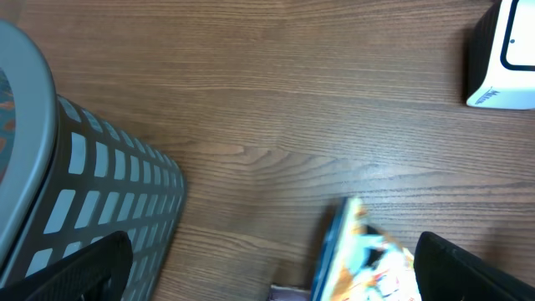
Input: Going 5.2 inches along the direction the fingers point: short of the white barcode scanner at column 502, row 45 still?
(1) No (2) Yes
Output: 2
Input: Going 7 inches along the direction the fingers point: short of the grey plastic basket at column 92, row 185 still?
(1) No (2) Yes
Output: 1
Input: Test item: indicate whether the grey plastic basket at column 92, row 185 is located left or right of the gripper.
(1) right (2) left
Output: 2
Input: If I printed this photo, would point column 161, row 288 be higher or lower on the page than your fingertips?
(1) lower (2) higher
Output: 1
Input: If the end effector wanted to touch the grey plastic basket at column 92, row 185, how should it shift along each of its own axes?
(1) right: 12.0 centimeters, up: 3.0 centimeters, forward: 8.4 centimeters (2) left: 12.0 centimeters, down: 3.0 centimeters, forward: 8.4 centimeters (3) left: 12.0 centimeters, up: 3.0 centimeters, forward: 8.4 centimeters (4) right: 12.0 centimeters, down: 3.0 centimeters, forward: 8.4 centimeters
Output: 2
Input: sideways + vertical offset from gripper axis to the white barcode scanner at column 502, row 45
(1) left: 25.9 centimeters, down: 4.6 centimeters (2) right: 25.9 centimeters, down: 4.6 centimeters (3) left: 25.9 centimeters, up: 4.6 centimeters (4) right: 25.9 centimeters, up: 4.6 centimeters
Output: 4
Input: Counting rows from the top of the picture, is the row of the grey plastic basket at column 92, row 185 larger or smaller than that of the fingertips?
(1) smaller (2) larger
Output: 1
